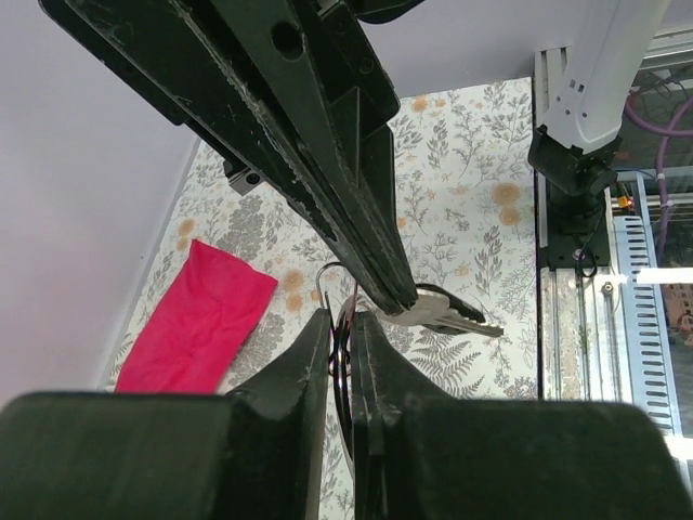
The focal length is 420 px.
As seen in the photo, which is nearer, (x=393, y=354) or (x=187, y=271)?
(x=393, y=354)

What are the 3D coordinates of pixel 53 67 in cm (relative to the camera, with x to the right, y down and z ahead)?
(-49.4, -33.2, 69.6)

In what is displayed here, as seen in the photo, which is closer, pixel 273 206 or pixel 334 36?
pixel 334 36

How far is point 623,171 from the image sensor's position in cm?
57.3

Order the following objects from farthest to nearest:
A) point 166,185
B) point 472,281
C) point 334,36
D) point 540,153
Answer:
point 166,185 → point 472,281 → point 540,153 → point 334,36

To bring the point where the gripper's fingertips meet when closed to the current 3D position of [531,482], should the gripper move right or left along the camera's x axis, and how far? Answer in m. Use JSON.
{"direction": "right", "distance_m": 0.017}

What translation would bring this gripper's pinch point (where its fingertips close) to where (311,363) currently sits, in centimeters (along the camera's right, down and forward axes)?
(-0.5, 0.3, -5.6)

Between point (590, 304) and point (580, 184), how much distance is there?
0.149 meters

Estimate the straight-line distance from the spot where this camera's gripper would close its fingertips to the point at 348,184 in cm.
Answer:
5.2

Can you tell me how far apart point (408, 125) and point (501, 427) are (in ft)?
2.541

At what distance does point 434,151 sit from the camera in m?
0.705

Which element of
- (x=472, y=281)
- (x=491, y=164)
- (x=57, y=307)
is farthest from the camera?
(x=57, y=307)

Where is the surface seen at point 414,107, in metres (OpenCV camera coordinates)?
(0.119, -0.290, 0.768)

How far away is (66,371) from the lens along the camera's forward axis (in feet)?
2.334

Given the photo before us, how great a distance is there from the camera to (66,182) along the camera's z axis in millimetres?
715

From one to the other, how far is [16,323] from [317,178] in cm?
73.6

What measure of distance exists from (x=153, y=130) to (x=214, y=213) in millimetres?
239

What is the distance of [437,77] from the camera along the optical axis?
0.798 m

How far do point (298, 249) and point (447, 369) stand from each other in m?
0.321

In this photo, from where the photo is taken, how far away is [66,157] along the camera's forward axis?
28.15 inches

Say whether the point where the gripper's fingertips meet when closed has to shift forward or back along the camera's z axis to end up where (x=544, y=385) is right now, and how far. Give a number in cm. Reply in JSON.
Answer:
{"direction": "forward", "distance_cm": 34.1}

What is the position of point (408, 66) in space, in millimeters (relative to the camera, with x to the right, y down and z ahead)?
(112, -375, 787)

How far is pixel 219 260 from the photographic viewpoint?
0.756 meters

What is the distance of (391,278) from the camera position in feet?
0.403

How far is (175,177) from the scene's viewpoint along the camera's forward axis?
0.939 meters

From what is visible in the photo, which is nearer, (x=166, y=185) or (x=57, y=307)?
(x=57, y=307)

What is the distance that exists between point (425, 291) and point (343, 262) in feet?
0.100
